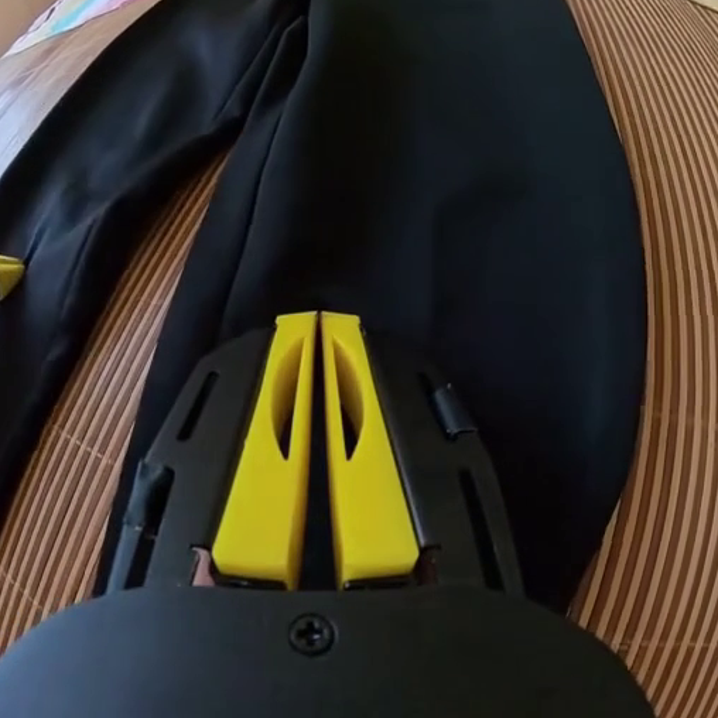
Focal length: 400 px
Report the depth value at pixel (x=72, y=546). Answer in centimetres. 16.7cm.
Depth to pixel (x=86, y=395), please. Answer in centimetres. 19.4cm.
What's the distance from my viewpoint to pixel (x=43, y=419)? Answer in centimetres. 19.2cm.
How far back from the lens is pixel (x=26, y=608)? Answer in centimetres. 15.6cm.
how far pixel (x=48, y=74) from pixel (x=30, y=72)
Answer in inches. 4.8in.
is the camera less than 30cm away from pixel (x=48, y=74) No.
